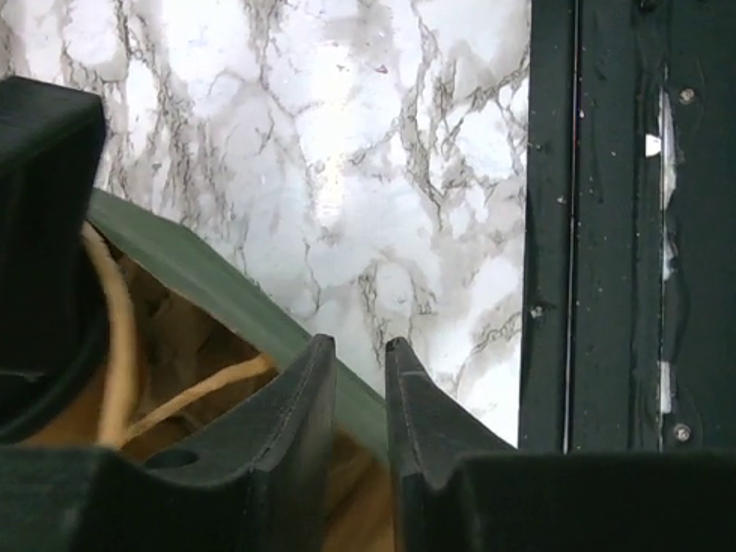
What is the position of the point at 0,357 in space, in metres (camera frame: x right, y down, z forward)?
(-0.083, 0.018, 0.134)

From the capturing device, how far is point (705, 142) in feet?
1.358

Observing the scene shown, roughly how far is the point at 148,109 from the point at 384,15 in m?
0.192

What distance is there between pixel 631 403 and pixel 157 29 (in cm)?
44.7

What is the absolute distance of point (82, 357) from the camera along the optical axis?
165 millimetres

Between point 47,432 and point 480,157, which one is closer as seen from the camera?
point 47,432

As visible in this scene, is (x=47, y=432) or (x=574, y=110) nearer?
(x=47, y=432)

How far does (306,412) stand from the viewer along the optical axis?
0.316 ft

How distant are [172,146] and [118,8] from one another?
119 mm

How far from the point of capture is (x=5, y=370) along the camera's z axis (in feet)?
0.449

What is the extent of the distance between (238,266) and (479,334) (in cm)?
18.2

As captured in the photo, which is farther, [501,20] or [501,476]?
[501,20]

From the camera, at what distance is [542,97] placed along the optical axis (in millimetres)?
429

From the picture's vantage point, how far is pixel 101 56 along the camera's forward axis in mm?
454

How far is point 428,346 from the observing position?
42.3 cm

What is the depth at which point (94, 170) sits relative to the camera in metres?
0.127

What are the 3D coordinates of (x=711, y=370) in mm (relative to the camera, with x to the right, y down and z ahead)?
(241, 67, 404)

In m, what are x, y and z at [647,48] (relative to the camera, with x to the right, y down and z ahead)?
(0.205, -0.166, 0.422)

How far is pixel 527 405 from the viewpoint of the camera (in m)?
0.417

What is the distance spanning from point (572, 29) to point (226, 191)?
283 mm

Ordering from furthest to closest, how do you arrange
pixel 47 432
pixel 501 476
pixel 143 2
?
pixel 143 2 > pixel 47 432 > pixel 501 476

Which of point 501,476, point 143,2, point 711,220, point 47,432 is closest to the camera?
point 501,476

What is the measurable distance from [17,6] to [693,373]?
576 millimetres
